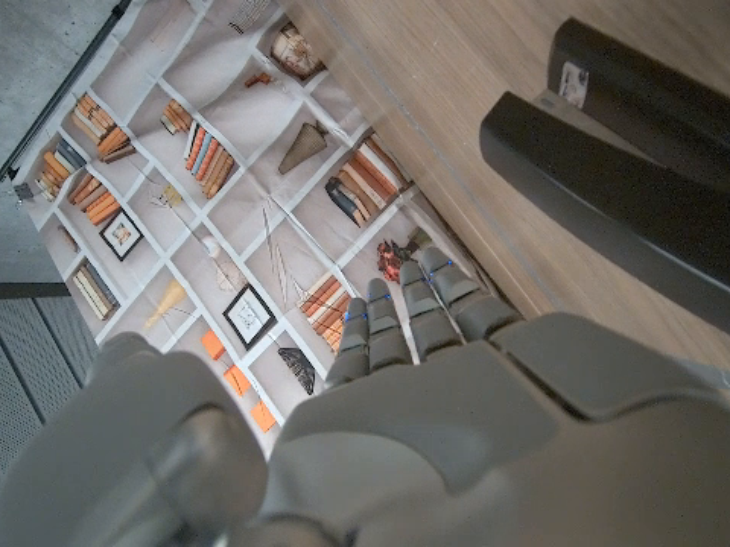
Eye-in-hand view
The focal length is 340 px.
**Depth check: is point 219,52 in front of point 581,269 from the camera's point of view? True or false?**
false

**Which lies at a shorter distance from the camera: point 126,236 or point 336,251?**
point 336,251

**What's nearer the camera in this picture, point 28,126 or point 443,240?**
point 443,240

**What's the camera depth reading for point 233,102? Round it.**
79cm

**Distance, point 443,240 to point 126,236? Round it.**
79cm

**Please estimate how far point 581,269 lies from point 233,102. Round it.**
79cm

